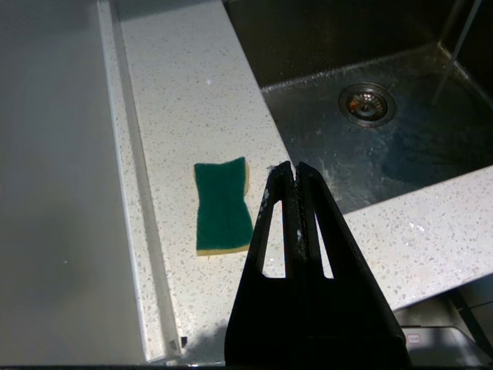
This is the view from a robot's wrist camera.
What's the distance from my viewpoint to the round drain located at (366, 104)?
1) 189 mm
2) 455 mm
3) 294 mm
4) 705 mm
4
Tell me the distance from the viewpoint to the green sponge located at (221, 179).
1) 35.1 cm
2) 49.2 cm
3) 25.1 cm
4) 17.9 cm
1
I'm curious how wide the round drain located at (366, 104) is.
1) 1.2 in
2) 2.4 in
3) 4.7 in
3
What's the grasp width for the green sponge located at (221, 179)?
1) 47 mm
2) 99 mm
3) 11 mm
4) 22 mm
1
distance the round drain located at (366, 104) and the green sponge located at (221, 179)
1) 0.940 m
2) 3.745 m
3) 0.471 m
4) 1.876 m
3
